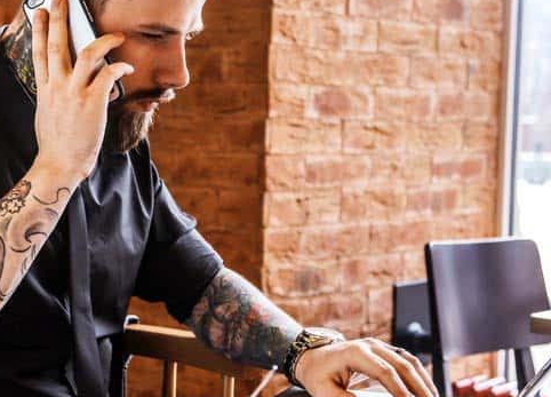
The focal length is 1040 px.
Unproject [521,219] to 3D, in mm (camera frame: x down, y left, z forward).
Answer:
(59, -699, 3017)

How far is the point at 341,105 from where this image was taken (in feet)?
8.22

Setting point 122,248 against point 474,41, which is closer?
point 122,248

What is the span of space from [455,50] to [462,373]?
0.90 meters

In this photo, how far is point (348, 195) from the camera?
2544 mm

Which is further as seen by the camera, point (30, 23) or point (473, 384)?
point (473, 384)

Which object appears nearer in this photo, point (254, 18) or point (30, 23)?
point (30, 23)

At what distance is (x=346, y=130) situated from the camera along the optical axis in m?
2.53

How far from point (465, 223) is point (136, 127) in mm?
1668

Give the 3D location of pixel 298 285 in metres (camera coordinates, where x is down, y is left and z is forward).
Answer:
(0.20, -0.05, 2.42)

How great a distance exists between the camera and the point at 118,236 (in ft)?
4.92

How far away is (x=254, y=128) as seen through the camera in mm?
2330

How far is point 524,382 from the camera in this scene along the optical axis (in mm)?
2111

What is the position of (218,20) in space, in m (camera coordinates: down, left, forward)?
(-0.41, 0.13, 2.39)

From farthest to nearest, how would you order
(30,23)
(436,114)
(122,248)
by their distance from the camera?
1. (436,114)
2. (122,248)
3. (30,23)

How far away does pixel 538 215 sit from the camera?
298 centimetres

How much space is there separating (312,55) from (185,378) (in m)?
0.82

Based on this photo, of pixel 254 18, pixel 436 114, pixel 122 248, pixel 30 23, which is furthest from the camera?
pixel 436 114

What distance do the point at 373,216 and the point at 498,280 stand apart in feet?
1.98

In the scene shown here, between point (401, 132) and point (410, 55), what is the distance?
0.20 m

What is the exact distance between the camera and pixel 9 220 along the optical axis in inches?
45.4

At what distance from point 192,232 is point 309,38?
875 mm

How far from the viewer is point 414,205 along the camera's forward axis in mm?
2765
